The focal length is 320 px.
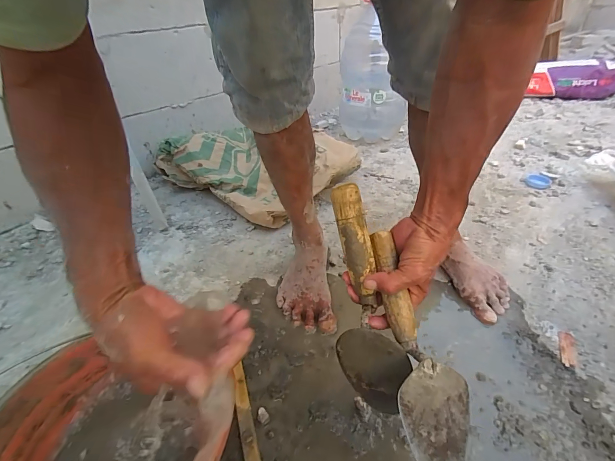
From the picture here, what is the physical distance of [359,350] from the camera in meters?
0.366

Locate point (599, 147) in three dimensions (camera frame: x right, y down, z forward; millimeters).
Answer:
(971, -276, 1055)

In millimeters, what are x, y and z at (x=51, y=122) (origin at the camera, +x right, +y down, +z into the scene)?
(-224, -94, 277)

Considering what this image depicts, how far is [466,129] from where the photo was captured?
0.310 m

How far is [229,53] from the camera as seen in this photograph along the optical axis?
1.235 feet

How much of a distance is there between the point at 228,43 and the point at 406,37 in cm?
23.9

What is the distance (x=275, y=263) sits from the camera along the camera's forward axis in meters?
0.713

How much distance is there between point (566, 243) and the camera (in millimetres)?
708

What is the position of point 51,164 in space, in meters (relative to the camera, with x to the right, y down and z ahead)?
(-0.220, -0.057, 0.272)

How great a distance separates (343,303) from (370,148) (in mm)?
703

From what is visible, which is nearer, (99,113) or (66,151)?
(66,151)

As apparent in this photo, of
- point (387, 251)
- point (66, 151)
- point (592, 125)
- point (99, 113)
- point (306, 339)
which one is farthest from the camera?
point (592, 125)

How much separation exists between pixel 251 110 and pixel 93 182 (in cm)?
22.3

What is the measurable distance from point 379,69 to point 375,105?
232 mm

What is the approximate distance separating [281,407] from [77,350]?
27.7 centimetres

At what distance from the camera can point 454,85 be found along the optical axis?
11.92 inches

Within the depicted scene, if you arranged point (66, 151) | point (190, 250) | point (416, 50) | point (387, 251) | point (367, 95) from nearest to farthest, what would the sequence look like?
1. point (66, 151)
2. point (387, 251)
3. point (416, 50)
4. point (190, 250)
5. point (367, 95)

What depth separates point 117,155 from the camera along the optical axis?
1.033ft

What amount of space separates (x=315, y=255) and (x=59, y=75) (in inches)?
17.82

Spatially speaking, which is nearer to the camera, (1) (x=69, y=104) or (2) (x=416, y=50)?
(1) (x=69, y=104)

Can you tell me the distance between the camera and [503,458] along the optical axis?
0.393m

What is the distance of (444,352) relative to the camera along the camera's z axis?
51.3 centimetres

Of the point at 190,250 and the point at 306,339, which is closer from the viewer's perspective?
the point at 306,339
